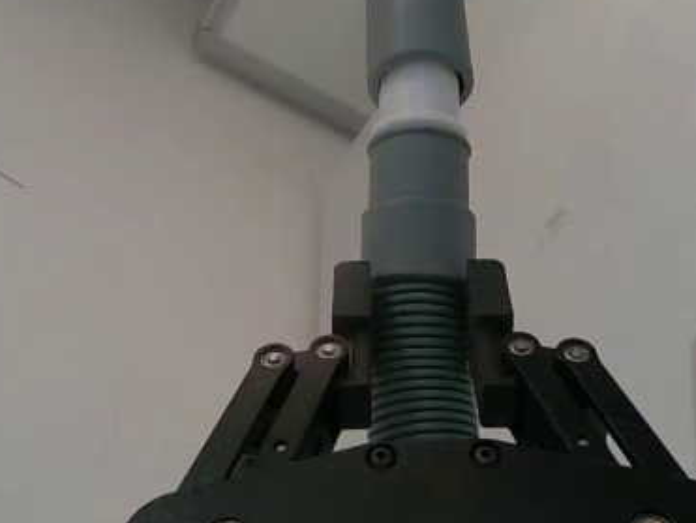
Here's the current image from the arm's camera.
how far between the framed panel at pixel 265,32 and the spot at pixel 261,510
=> 152.2 centimeters
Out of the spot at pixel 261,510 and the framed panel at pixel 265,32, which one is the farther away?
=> the framed panel at pixel 265,32
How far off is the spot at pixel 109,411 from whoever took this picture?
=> 69.2 centimeters
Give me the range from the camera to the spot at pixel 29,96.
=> 112.3 centimeters
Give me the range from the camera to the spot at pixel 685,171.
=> 40.4 centimeters
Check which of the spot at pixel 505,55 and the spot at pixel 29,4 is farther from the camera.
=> the spot at pixel 29,4
